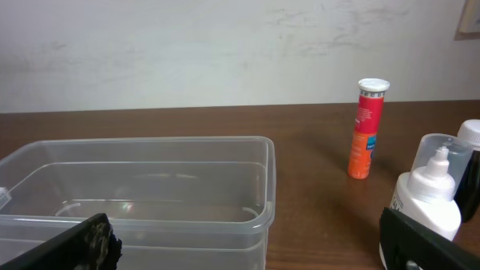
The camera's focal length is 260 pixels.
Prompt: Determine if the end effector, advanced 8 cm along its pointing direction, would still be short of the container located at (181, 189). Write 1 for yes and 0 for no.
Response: 1

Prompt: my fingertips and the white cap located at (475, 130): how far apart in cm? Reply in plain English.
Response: Around 27.8 cm, I'd say.

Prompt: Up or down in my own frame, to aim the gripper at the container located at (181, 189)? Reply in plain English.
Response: It's down in the gripper's frame.

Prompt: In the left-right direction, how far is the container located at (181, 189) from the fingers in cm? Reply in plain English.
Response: Something like 7.1 cm to the left.

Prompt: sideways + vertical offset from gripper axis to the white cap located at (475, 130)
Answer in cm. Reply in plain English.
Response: You'd move 22.9 cm to the right and 2.9 cm down.

